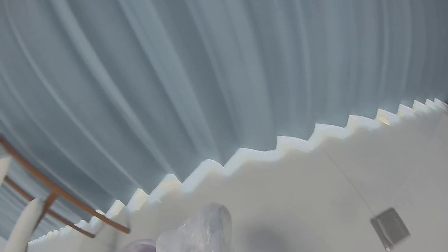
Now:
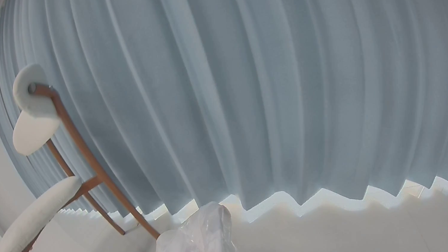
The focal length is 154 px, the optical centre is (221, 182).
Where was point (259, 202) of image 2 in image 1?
[190, 173]
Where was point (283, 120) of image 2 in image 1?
[185, 101]
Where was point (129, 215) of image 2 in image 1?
[93, 218]
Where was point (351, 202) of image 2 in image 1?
[268, 154]
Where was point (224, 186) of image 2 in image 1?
[160, 168]
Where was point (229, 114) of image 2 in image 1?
[138, 110]
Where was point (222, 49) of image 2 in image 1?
[118, 60]
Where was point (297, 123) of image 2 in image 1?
[194, 102]
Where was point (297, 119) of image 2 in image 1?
[192, 98]
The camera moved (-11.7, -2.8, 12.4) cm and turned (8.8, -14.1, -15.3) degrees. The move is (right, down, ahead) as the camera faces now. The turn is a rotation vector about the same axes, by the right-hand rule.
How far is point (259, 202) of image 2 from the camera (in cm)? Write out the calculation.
Same point in image 1: (190, 173)
Lens distortion: small
Corrected for the turn = (190, 173) rotated by (-8.8, 14.1, 15.3) degrees = (228, 194)
Shift in x = 228 - 259 = -31 px
Pixels from centre = 228 - 221 = 7 px
Depth = (focal length * move right - pixels from centre * move ahead) / shift = (154 * (-11.7) - 7 * 12.4) / (-31) = (-1801.8 - 86.8) / (-31) = -1888.6 / (-31) = 60.9 cm
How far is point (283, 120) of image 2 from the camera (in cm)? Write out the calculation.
Same point in image 1: (185, 101)
Lens distortion: too large to triangulate
Depth by eye ~ 42.7 cm
